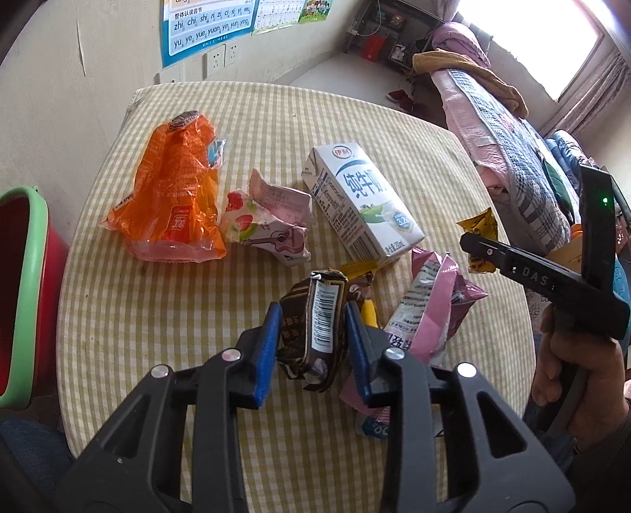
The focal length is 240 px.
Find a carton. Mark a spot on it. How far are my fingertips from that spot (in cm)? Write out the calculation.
Where the fingertips would meet: at (313, 310), depth ≈ 13.1 cm
Carton: at (369, 216), depth ≈ 17.2 cm
Ahead = object depth - fingertip depth = 17.2 - 13.1 = 4.1 cm
Right of the fingertips ≈ 4.0 cm
Down from the fingertips ≈ -5.7 cm
Distance = √(ahead² + right² + down²) = √(4.1² + 4.0² + (-5.7)²) = 8.1 cm
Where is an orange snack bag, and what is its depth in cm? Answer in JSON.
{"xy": [167, 221], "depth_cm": 14.2}
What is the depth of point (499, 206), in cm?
37.7
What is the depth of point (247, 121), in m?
0.24
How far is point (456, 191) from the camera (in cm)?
29.2
